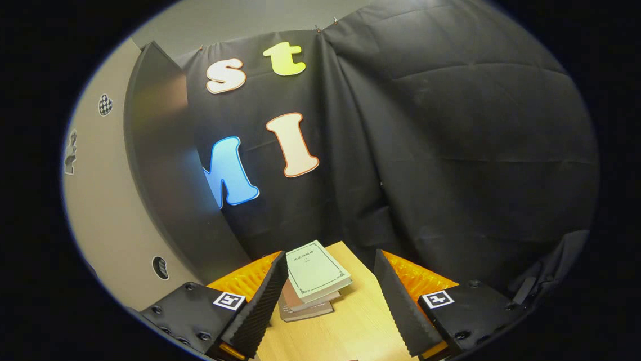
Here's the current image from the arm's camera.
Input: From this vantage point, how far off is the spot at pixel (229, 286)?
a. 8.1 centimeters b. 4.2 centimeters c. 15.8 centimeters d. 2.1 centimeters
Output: a
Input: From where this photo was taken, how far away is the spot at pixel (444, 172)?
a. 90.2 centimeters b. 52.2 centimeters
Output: b
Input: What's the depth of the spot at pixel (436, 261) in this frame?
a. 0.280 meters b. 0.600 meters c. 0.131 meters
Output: b
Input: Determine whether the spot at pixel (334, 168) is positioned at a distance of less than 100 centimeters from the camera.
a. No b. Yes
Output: b
